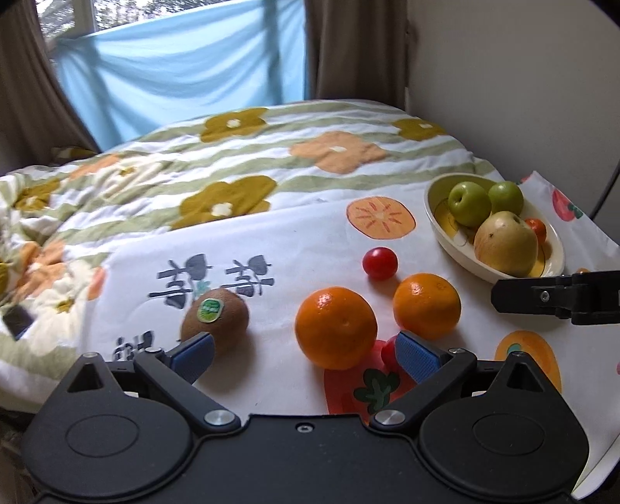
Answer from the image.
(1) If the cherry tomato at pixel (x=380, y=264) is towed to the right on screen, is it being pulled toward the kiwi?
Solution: no
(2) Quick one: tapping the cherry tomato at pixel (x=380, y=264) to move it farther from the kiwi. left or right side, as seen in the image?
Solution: left
